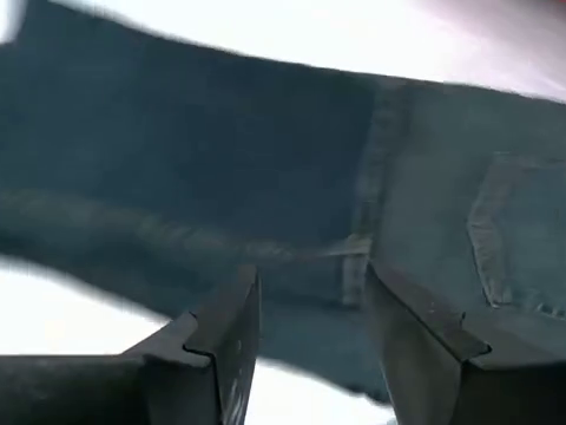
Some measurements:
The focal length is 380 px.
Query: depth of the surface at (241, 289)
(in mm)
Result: About 83 mm
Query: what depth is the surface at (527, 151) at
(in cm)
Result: About 33.2 cm
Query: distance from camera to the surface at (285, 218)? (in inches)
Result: About 12.8 in
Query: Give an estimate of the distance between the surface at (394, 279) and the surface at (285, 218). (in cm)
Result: About 23.7 cm
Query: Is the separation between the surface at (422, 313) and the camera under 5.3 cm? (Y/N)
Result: N
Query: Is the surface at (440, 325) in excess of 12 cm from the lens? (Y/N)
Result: N
